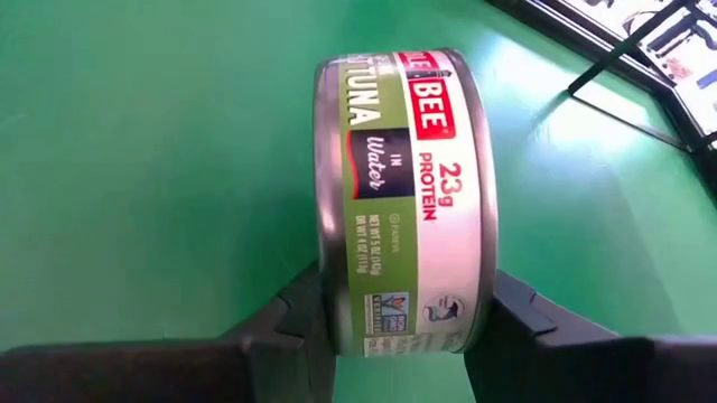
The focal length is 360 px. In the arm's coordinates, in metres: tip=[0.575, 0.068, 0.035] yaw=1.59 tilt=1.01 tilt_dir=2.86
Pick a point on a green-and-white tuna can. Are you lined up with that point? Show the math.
Green-and-white tuna can: at (403, 190)
Spot straight below the gripper: (349, 299)
Gap right in the picture ≈ -0.024 m, after correcting for the viewing angle (in raw pixels, the point is right of the landing spot)
Gap up in the picture ≈ -0.008 m, after correcting for the viewing angle (in raw pixels, the point is above the landing spot)
Picture right, in the arm's axes = (cos(yaw), sin(yaw)) = (cos(1.59), sin(1.59)) = (-0.019, 1.000)
Picture up, in the arm's axes = (-sin(yaw), cos(yaw)) = (-1.000, -0.019)
Move = gap right × picture right + gap up × picture up = -0.024 × (-0.019, 1.000) + (-0.008) × (-1.000, -0.019) = (0.008, -0.024) m
Goal = tip + move = (0.575, 0.068) + (0.008, -0.024) = (0.583, 0.044) m
Distance to move = √(0.008² + (-0.024)²) = 0.025 m
Lined up (within 0.02 m)? 0.025 ≥ 0.02, so no
